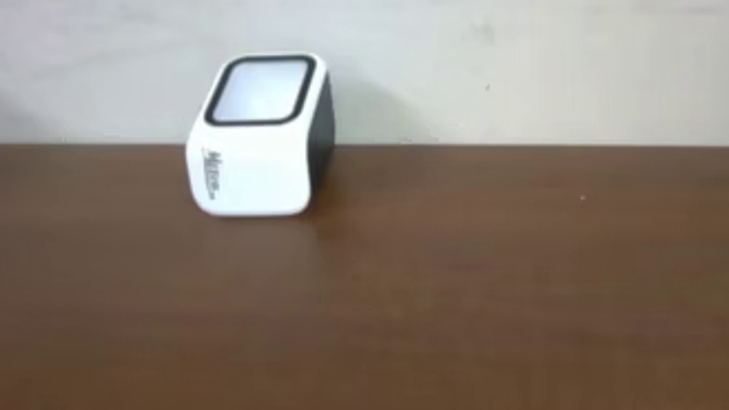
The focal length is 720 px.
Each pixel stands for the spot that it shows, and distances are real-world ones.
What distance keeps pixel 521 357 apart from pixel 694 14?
33.1cm

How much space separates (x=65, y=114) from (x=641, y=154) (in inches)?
21.08

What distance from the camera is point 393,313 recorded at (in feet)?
1.389

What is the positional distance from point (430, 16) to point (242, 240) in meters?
0.237

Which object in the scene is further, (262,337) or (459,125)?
(459,125)

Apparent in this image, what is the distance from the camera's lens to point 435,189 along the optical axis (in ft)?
1.844

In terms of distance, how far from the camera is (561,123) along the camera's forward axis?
60.4cm

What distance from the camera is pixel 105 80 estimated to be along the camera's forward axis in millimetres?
708

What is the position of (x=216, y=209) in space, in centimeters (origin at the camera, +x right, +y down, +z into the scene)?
(-10.6, 0.4, 55.9)

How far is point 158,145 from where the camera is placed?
0.720m

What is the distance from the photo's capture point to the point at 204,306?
45.7 centimetres

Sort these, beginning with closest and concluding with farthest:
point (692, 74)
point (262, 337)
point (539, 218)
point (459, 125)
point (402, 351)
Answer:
point (402, 351)
point (262, 337)
point (539, 218)
point (692, 74)
point (459, 125)

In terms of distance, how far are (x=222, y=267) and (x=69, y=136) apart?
330 millimetres

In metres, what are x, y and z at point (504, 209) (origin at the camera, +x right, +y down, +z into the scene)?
(0.103, 0.003, 0.518)

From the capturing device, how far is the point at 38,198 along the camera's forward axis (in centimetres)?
63.8

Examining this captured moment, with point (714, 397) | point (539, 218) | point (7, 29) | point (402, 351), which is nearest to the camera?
point (714, 397)

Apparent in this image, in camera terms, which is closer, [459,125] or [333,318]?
[333,318]

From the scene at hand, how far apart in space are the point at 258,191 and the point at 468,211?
15.4cm

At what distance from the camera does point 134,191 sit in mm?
625

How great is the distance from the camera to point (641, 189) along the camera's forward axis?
0.519 meters

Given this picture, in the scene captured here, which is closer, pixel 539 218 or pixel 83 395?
pixel 83 395

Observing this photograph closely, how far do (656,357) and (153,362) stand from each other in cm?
27.2

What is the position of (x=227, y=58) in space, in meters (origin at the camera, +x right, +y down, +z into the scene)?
(-0.116, -0.128, 0.664)
